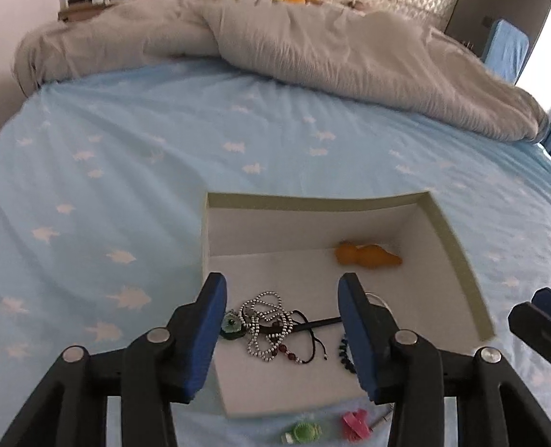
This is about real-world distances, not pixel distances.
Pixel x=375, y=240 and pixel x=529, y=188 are 0.578m apart.
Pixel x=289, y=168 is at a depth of 0.440m.
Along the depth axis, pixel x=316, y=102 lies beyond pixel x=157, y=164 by 0.180m.
